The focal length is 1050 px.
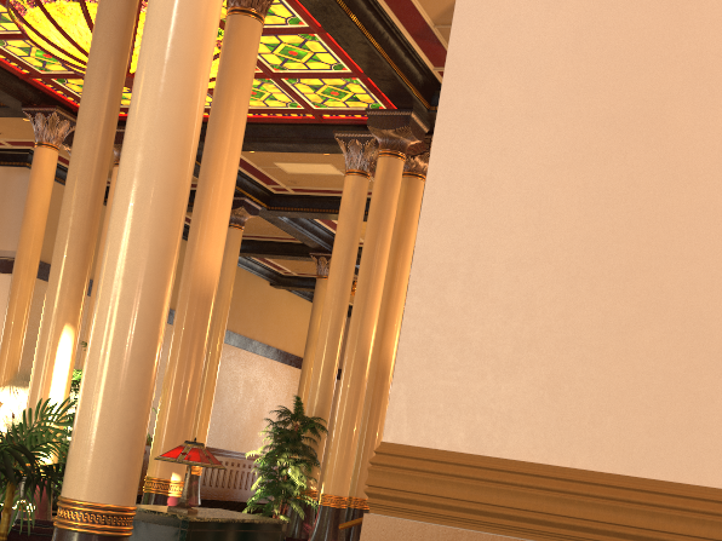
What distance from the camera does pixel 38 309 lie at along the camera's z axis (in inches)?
809

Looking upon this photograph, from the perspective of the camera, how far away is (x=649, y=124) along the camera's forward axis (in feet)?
9.25

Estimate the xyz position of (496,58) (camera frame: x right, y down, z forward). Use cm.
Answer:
(37, -57, 303)

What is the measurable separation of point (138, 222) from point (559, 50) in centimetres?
264

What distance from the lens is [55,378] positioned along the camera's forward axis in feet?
30.6

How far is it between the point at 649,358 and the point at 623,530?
442 mm

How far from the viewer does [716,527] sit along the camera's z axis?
2480mm

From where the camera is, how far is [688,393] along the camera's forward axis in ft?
8.56

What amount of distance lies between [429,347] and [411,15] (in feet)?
31.2

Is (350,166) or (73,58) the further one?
(350,166)

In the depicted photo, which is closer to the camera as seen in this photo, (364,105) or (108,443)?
(108,443)

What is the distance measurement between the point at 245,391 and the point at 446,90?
83.4ft

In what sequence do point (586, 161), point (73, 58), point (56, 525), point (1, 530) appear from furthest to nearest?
point (73, 58) > point (1, 530) > point (56, 525) > point (586, 161)

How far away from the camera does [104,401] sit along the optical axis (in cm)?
490

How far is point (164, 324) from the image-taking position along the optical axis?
512cm

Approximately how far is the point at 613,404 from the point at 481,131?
854 mm

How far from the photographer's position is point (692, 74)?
281 cm

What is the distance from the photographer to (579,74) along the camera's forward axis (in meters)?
2.93

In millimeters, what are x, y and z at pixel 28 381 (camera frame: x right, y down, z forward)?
(-4912, 1657, 15648)

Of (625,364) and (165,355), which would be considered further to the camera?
(165,355)

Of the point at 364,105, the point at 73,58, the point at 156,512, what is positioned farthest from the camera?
the point at 364,105

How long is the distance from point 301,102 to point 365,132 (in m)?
0.98

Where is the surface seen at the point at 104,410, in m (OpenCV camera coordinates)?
(-1.19, 0.65, 4.89)
